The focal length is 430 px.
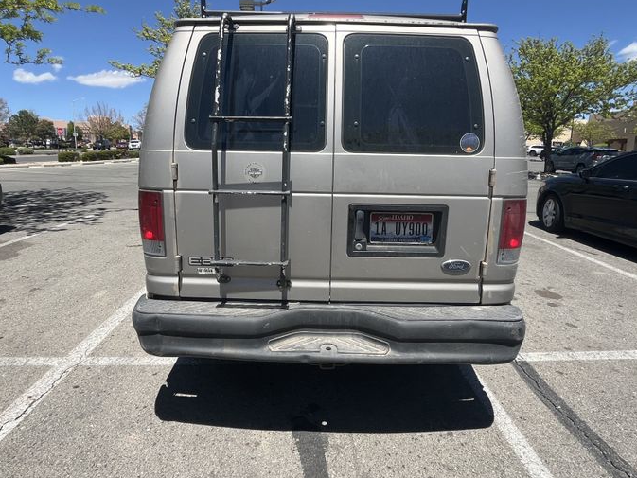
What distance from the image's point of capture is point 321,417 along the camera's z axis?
9.28 ft

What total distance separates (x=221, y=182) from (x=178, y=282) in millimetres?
673

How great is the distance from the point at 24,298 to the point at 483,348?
4776mm

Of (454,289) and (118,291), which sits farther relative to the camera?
(118,291)

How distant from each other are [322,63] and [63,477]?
265 centimetres

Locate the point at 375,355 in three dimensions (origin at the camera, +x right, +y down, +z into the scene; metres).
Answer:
(0.32, 0.65, 2.43)

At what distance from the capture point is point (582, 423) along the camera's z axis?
9.25 feet

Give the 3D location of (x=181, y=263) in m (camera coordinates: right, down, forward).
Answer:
(-0.82, 0.15, 2.58)

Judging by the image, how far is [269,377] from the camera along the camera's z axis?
3290 mm

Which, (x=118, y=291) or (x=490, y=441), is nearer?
(x=490, y=441)

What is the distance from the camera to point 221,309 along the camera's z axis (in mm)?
2507

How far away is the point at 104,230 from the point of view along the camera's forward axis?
8.27 m

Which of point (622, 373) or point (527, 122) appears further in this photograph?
point (527, 122)

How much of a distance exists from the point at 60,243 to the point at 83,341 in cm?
413

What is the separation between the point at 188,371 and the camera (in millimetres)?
3355

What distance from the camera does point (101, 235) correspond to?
7857mm

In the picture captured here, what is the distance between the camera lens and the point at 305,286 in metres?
2.59

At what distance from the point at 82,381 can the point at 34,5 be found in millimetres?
9680

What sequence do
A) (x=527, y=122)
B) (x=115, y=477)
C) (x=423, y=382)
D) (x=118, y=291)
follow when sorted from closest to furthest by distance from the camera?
(x=115, y=477) < (x=423, y=382) < (x=118, y=291) < (x=527, y=122)

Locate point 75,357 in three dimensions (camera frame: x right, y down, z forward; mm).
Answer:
(-1982, 960, 3519)

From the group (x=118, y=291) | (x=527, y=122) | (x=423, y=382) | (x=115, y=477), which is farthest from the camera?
(x=527, y=122)

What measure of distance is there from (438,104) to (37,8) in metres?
10.7

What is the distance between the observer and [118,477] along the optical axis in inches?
90.5
